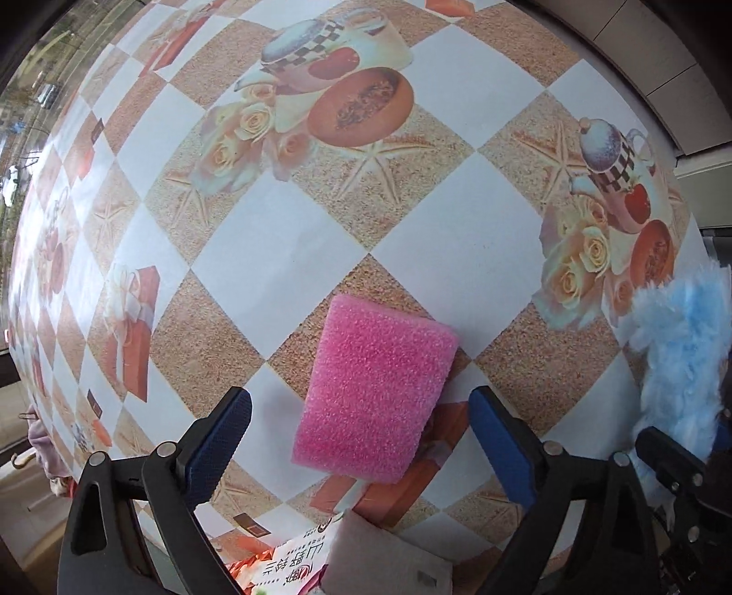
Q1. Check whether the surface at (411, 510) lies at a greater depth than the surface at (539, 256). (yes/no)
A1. yes

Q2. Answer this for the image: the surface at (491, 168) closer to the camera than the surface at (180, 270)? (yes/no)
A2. yes

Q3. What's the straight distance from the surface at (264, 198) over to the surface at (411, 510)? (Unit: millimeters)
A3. 176 mm

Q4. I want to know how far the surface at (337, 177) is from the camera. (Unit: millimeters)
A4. 108 mm

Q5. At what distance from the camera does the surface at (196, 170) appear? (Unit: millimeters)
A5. 116 mm

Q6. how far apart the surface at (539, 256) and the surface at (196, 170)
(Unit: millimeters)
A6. 171 mm

